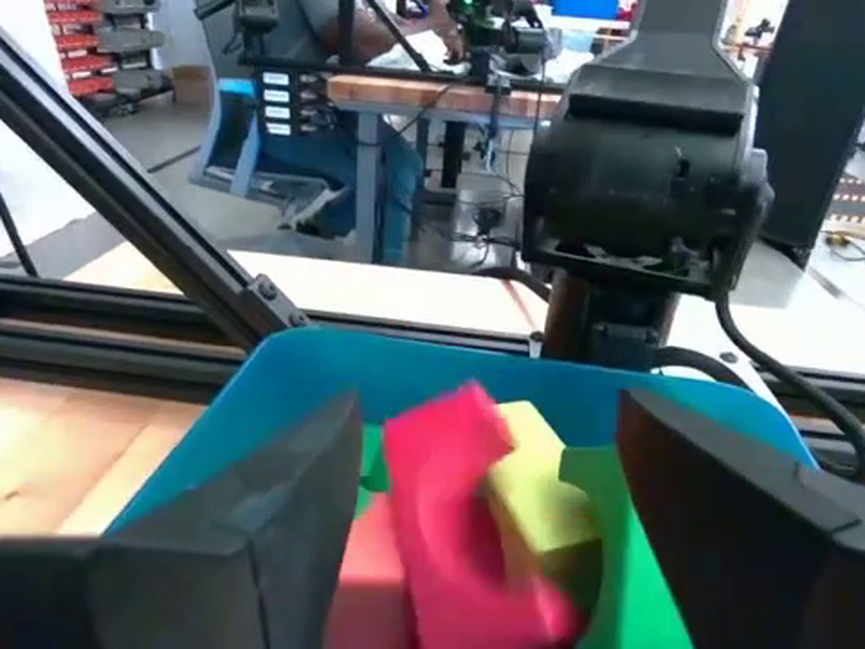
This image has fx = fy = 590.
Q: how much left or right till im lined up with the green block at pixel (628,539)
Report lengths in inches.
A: Right 1.3 inches.
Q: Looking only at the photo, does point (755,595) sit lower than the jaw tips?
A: Yes.
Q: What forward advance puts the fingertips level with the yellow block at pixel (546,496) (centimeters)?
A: Approximately 2.4 centimeters.
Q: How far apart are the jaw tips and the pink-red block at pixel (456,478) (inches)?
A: Approximately 1.9 inches.
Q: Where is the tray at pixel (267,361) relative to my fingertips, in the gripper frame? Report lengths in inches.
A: Left 2.7 inches / down 1.3 inches / forward 3.8 inches.
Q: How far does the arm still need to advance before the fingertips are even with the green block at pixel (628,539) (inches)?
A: Approximately 0.3 inches.
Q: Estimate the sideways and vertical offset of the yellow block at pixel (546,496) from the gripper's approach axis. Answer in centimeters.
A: Right 1.9 centimeters / down 3.6 centimeters.
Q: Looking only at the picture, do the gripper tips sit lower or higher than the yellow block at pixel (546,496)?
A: Higher.
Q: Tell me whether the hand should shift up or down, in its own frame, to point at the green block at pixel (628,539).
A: Down.
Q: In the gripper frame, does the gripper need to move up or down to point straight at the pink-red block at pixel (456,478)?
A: Down.
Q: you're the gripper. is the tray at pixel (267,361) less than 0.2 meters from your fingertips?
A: Yes.
